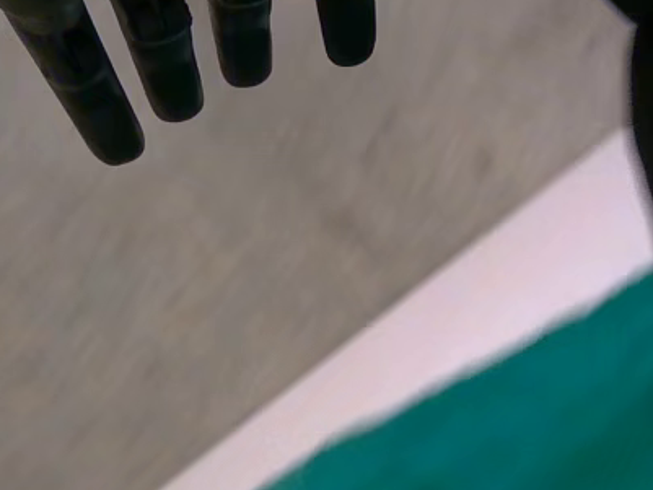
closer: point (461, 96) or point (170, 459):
Point (170, 459)
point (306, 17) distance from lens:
662 millimetres
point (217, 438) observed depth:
632 millimetres
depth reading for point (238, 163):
641 millimetres
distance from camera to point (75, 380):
593 millimetres
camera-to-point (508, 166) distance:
738 millimetres
